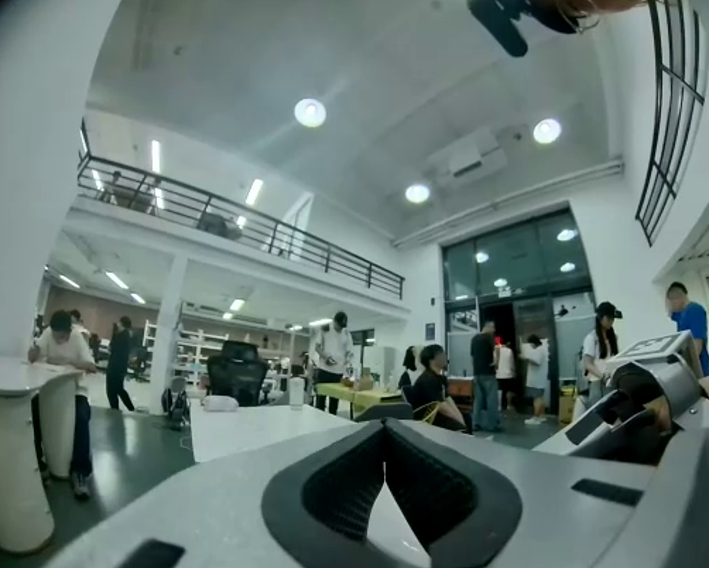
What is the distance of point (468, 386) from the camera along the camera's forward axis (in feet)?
13.675

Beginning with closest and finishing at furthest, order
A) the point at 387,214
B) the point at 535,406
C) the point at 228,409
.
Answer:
1. the point at 228,409
2. the point at 535,406
3. the point at 387,214

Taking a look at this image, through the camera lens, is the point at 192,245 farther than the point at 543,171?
No

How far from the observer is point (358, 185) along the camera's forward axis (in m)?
5.496

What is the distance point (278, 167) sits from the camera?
15.587 feet

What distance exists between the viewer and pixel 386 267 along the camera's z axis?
6.411 metres

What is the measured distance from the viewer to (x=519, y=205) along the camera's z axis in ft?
14.363

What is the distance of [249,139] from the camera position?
3.995 m

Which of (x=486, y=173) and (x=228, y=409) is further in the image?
(x=486, y=173)

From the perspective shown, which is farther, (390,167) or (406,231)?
(406,231)

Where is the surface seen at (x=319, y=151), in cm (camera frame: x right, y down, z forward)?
(-80.2, -295.2, 450.9)

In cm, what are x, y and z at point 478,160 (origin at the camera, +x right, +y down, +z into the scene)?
(231.2, -249.1, 355.6)

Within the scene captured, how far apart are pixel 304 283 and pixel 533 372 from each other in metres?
4.803

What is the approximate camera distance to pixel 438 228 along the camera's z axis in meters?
5.732

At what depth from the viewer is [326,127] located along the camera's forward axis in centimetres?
402.1

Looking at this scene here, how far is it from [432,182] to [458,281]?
2.726 m

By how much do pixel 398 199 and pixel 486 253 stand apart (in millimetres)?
2815

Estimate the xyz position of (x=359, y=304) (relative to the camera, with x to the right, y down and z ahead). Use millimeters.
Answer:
(116, 487, 5101)

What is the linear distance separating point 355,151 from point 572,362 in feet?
21.174

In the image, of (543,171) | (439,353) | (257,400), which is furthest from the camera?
(543,171)

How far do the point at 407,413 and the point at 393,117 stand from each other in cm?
491.4

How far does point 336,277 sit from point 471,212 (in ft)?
12.486

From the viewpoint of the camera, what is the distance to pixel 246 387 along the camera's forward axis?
1.673m
